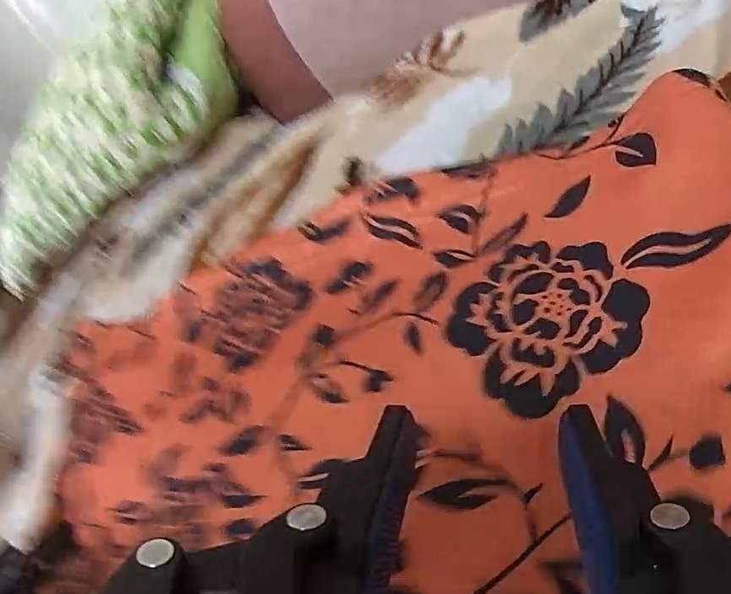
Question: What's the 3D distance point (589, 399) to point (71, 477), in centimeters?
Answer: About 36.7 centimeters.

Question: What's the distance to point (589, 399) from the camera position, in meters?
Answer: Its depth is about 0.153 meters.

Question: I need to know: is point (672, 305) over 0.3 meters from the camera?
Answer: no

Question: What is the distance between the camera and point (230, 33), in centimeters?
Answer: Roughly 51.3 centimeters.

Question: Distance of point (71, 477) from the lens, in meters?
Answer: Somewhere near 0.333 meters.

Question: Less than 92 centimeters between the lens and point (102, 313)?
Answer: yes

